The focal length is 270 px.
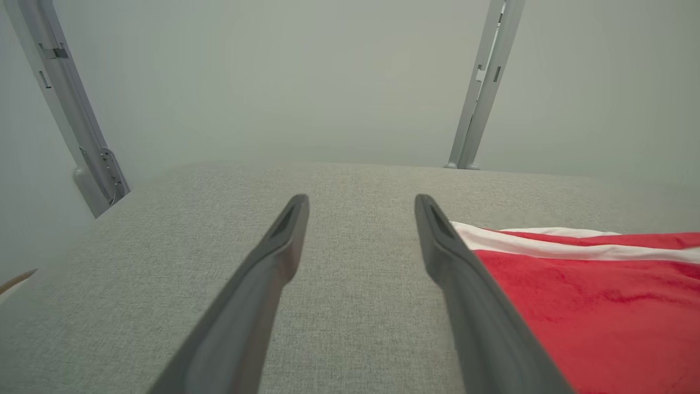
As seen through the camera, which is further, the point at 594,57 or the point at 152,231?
the point at 594,57

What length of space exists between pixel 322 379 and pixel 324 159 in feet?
2.02

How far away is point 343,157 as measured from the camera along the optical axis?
2.447 feet

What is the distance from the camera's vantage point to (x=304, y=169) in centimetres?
41.8

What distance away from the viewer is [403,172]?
1.414ft

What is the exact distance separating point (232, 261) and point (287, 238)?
0.20 metres

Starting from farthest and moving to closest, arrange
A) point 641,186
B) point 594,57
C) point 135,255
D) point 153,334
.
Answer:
point 594,57 > point 641,186 > point 135,255 > point 153,334

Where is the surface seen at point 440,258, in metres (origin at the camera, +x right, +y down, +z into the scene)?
(0.027, 0.021, 0.081)

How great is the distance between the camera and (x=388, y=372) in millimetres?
178

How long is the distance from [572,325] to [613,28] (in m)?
0.72

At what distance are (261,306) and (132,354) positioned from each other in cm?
19.6

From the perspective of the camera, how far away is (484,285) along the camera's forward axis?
0.222 feet

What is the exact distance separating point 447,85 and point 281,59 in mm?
398

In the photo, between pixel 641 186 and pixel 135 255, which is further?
pixel 641 186

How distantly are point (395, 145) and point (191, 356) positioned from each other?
70.8 centimetres

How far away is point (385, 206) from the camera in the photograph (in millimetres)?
332

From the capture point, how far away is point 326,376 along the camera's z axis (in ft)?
0.57

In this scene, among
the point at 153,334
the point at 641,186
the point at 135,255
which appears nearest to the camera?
the point at 153,334

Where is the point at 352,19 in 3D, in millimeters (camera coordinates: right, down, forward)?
(2, -362, 574)

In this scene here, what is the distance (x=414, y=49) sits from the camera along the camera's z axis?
23.78 inches

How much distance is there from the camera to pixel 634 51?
58.5 centimetres

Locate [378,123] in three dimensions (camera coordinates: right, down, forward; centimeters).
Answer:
(7.1, -16.4, 69.6)

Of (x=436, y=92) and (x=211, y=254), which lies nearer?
(x=211, y=254)
